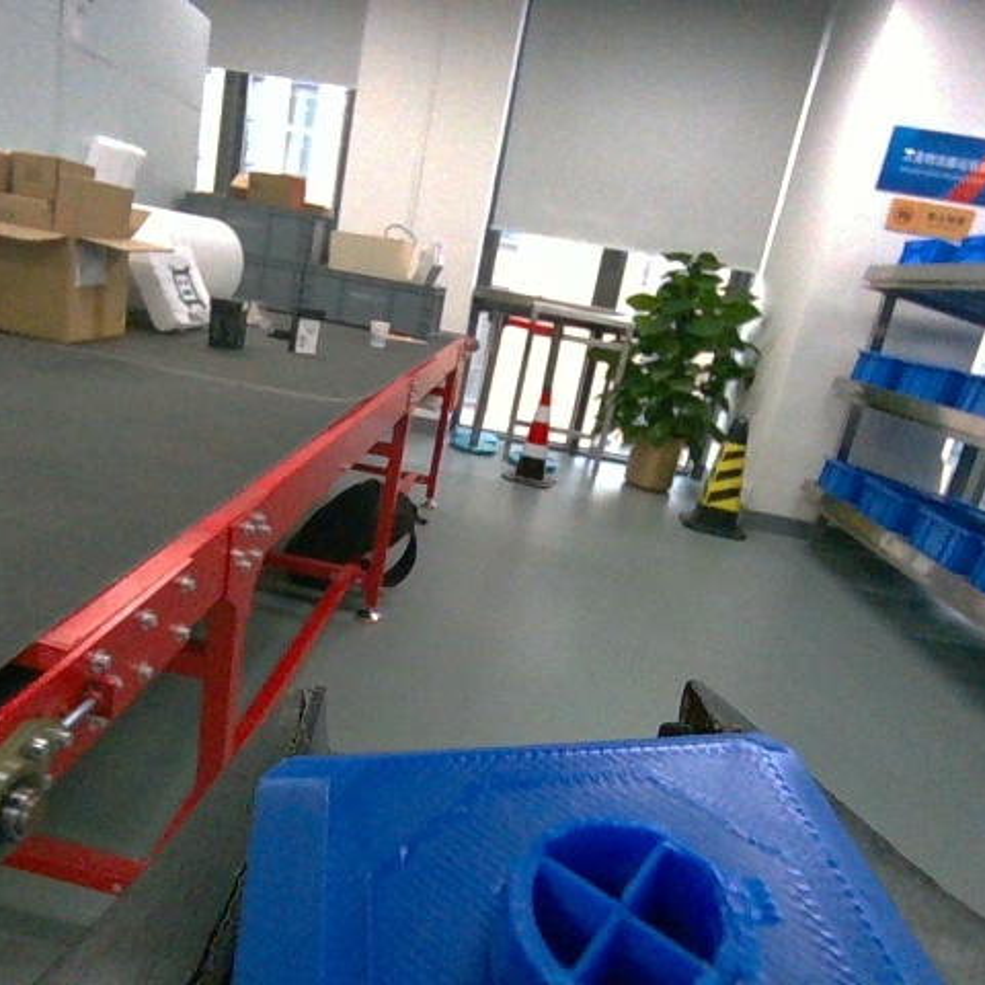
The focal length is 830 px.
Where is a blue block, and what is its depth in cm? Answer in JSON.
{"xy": [667, 860], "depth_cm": 6.1}
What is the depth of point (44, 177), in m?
1.909
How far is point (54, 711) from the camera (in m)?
0.622
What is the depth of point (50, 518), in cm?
91.4
